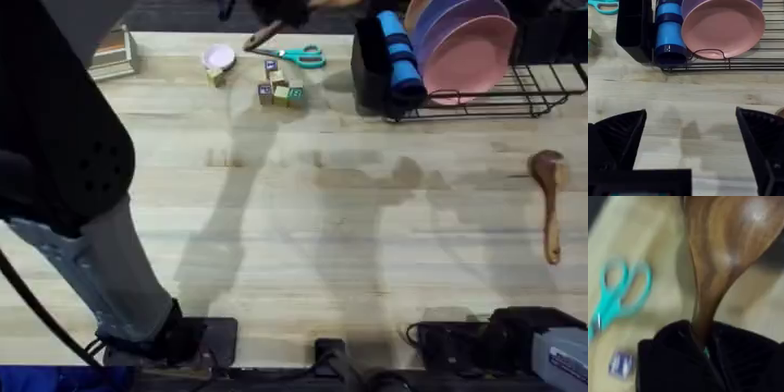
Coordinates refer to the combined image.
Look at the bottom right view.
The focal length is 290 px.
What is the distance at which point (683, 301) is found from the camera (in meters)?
0.41

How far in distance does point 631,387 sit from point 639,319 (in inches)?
3.76

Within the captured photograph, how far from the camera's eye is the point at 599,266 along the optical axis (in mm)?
427

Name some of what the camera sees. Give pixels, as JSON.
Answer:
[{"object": "spoon", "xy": [735, 236]}]

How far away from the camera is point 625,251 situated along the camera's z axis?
1.414 ft

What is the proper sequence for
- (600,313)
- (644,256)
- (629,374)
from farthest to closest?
1. (644,256)
2. (600,313)
3. (629,374)

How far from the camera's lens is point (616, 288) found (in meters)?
0.41

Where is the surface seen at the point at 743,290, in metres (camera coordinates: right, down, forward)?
(0.076, -0.004, 0.413)

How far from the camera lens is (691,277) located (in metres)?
0.42

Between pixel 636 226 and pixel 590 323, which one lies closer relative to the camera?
pixel 590 323

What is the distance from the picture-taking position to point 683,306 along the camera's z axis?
0.41 m

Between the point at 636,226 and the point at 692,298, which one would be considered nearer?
the point at 692,298

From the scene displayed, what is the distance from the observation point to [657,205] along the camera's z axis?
1.458ft

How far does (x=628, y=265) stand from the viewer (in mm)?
425

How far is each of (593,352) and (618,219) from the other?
206 millimetres

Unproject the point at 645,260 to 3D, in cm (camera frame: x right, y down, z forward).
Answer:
(-5.9, -4.9, 42.7)

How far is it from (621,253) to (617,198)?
0.303 ft

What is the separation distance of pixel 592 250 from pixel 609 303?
9.3 cm
